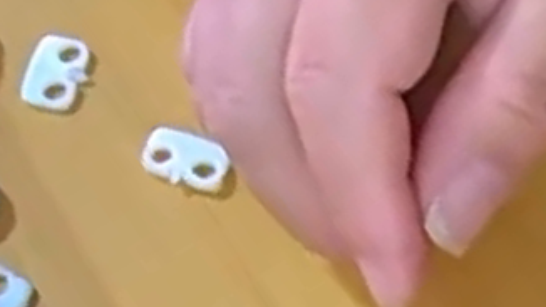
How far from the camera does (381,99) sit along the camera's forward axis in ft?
0.645

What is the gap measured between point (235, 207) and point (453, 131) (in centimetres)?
5.8

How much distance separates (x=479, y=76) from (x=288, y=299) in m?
0.062

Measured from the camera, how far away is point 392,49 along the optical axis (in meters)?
0.196

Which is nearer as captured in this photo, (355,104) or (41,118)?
(355,104)

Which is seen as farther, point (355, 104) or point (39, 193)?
point (39, 193)

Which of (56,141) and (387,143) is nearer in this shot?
(387,143)

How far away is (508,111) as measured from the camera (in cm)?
20.7

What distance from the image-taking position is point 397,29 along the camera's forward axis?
196 mm

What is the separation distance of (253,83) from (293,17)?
1.3cm

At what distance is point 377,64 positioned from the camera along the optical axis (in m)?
0.195

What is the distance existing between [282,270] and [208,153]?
1.17 inches

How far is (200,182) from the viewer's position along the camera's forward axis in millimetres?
245

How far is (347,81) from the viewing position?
196mm

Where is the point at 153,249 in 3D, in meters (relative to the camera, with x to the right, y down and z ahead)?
(-0.025, 0.020, 0.243)

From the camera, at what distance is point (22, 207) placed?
0.245 m

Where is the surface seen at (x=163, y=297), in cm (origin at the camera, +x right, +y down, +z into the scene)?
(-2.2, 2.9, 23.7)

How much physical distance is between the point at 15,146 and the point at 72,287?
0.036 meters

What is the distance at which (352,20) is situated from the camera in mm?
197

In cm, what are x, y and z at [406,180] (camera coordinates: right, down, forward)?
(2.2, 0.5, 20.1)
